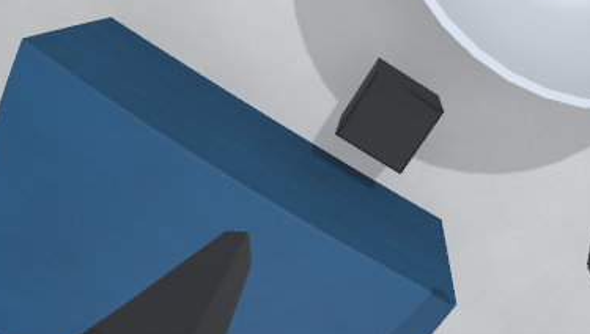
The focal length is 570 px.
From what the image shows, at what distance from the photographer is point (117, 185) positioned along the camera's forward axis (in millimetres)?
186

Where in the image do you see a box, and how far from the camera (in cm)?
(158,186), 18.3 cm

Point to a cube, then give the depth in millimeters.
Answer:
(389, 115), 203 millimeters

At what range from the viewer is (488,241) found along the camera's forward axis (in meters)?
0.245

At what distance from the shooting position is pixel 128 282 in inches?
7.85

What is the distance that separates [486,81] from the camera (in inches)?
8.69

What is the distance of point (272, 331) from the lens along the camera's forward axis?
196mm

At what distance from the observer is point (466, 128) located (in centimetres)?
22.9

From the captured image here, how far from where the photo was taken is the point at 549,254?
243 millimetres

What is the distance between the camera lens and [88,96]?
0.177m
